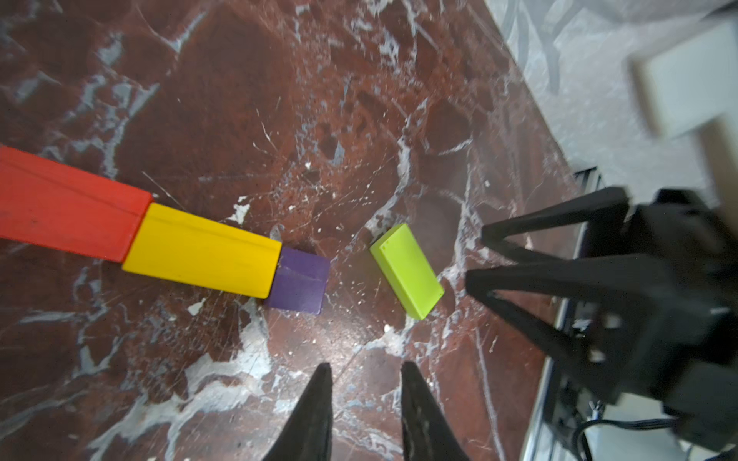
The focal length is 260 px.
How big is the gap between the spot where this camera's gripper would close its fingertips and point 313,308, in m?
0.06

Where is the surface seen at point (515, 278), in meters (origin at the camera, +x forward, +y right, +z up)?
(0.130, 0.075, -0.023)

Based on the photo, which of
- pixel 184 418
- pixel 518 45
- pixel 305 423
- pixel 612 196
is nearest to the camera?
pixel 305 423

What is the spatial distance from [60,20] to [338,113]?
140 mm

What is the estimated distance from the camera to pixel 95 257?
0.10m

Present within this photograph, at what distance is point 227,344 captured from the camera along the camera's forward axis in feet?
0.44

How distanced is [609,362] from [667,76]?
0.11 m

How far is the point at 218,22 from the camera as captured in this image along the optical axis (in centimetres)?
15.5

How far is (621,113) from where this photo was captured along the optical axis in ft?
1.33

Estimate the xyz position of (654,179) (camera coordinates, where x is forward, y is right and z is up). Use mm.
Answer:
(440, 492, 81)

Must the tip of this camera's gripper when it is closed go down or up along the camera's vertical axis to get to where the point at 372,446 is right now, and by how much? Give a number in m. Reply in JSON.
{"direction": "down", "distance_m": 0.080}

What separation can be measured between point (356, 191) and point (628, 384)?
168mm

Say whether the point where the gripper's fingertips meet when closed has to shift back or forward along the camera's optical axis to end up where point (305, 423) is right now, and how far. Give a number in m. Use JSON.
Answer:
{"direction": "back", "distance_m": 0.028}

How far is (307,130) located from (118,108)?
0.10m

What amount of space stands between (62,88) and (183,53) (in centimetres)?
5.5

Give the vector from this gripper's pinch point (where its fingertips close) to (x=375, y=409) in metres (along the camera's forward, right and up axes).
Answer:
(0.076, 0.006, -0.061)

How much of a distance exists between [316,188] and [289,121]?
44 mm

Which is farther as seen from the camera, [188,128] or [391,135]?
[391,135]

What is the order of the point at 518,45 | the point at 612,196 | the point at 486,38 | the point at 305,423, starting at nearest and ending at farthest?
1. the point at 305,423
2. the point at 612,196
3. the point at 486,38
4. the point at 518,45

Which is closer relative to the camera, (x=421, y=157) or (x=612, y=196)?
(x=612, y=196)

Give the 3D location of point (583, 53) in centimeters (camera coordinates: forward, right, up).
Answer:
(38.8, 32.7, 24.8)

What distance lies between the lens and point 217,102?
0.485 feet

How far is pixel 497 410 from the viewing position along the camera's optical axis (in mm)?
233

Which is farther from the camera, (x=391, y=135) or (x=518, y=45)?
(x=518, y=45)

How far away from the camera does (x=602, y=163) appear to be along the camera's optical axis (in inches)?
18.28

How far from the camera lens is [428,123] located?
24.4 centimetres

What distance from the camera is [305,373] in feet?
0.50
